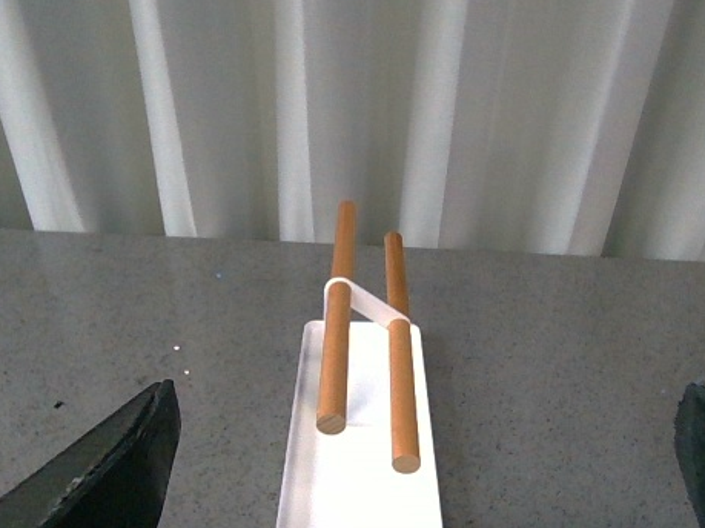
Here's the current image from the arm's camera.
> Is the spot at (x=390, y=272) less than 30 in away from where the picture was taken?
yes
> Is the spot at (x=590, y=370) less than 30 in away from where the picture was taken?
yes
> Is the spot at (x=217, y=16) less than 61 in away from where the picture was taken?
yes
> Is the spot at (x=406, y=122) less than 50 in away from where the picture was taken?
yes
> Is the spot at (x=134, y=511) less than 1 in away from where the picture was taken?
no
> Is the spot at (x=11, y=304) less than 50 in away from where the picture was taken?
yes
